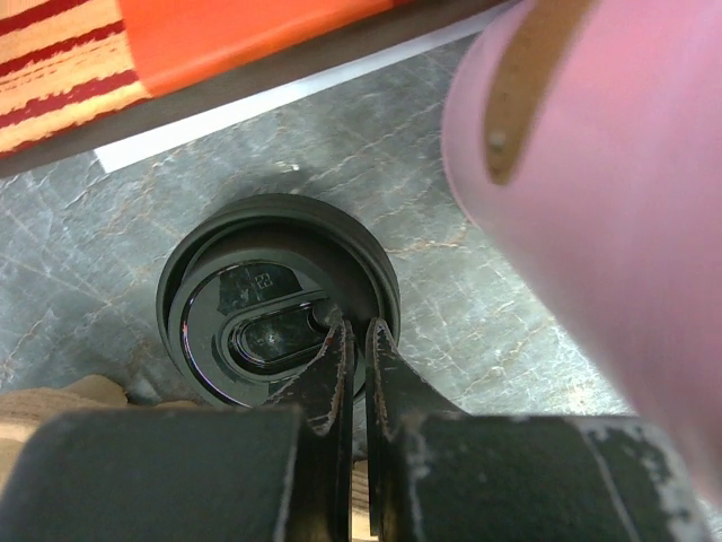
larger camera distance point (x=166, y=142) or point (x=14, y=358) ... point (x=14, y=358)
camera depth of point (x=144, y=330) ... 206mm
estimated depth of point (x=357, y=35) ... 159mm
